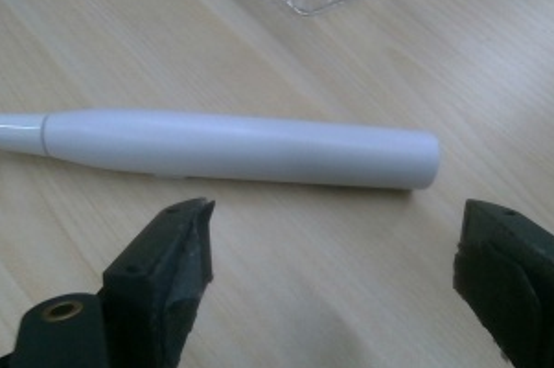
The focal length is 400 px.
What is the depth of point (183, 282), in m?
0.080
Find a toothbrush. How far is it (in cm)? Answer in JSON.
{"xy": [170, 144], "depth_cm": 15.0}
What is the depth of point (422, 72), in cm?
21.9
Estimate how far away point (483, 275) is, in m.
0.090
